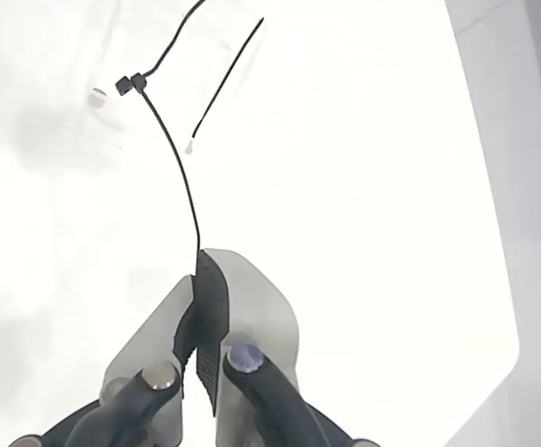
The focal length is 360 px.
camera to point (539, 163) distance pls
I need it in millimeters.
It's roughly 1768 mm from the lens.
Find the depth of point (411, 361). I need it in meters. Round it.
It's about 0.44 m away.
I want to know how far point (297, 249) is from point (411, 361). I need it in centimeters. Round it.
roughly 22 cm
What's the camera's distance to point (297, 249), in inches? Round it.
13 in or so.
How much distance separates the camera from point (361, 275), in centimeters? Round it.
Maybe 38 cm.
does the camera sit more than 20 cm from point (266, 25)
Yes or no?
yes
